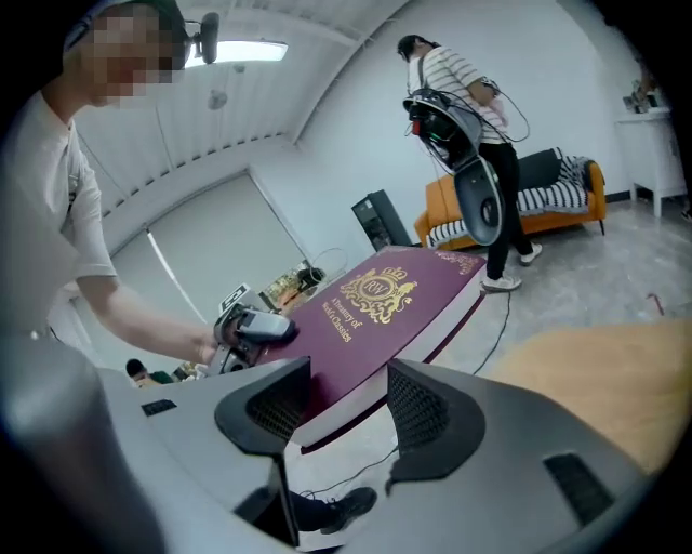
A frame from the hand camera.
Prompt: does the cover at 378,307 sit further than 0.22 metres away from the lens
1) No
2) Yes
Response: 1

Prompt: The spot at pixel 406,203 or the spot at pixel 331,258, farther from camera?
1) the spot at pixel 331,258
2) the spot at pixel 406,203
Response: 1

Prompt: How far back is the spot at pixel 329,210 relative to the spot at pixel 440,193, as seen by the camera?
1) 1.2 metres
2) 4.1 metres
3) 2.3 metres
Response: 1

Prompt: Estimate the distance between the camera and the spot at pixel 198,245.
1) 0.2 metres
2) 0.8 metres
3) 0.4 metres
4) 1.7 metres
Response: 4

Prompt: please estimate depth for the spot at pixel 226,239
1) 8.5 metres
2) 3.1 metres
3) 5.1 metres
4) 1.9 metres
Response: 4

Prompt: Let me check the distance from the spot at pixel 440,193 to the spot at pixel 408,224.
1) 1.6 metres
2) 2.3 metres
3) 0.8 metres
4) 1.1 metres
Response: 3

